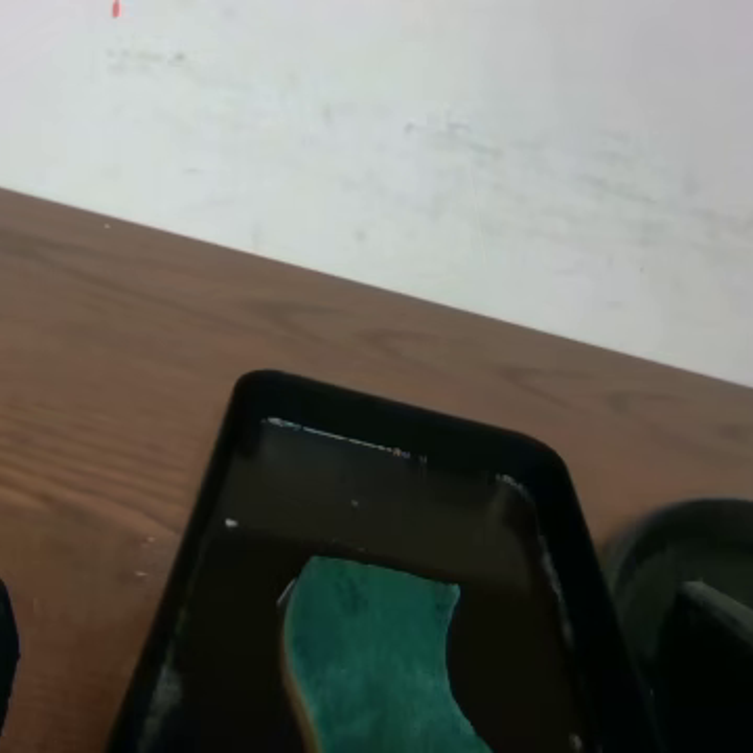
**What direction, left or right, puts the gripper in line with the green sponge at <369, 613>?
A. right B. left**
A

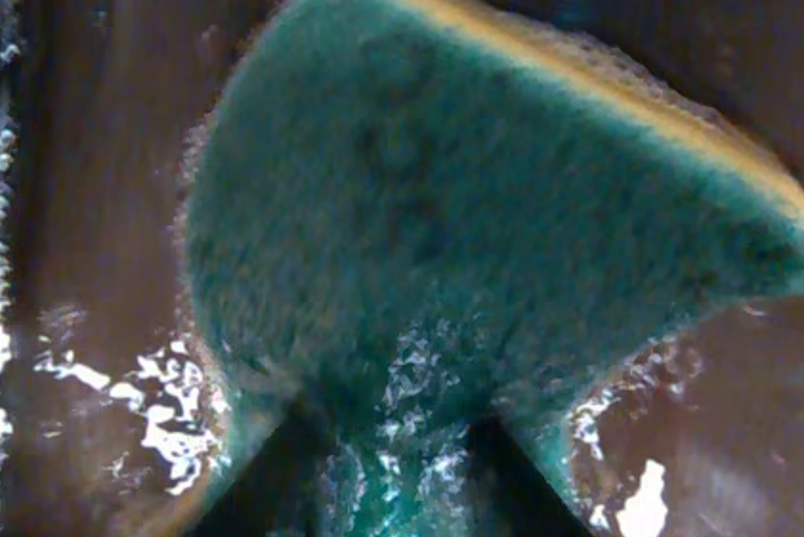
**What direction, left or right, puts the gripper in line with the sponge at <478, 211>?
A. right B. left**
A

